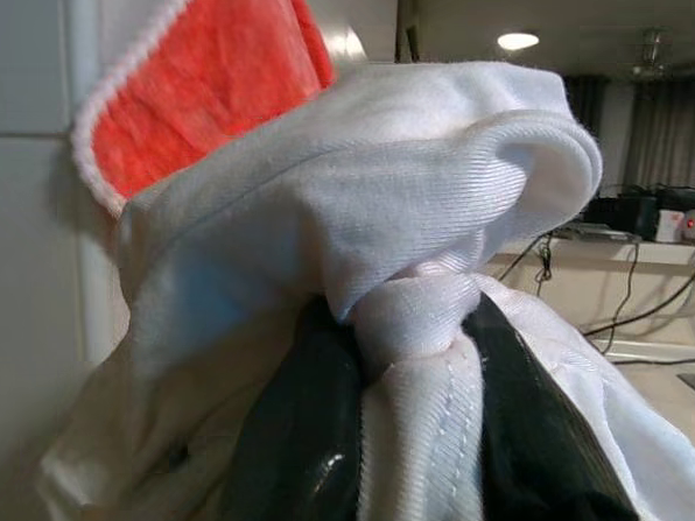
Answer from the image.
**Need depth of the surface at (522, 86) from the camera. I need it in inches. A rough figure will do.**
Along the camera's viewing axis, the surface at (522, 86) is 4 inches out.

**How far off is the surface at (355, 413) from the surface at (176, 331) (inches)? A rough figure will do.**
Taking depth into account, the surface at (176, 331) and the surface at (355, 413) are 2 inches apart.

**From where this photo was taken, how far away is the surface at (429, 377) (inches)? A rough figure will do.**
The estimated depth of the surface at (429, 377) from the camera is 2 inches.

**What's the depth to the surface at (176, 331) (inches)? A rough figure will do.**
The estimated depth of the surface at (176, 331) from the camera is 4 inches.

**Which is closer to where the photo was taken from, the surface at (534, 206) or the surface at (355, 413)?**
Of the two, the surface at (534, 206) and the surface at (355, 413), the one nearest the camera is the surface at (355, 413).

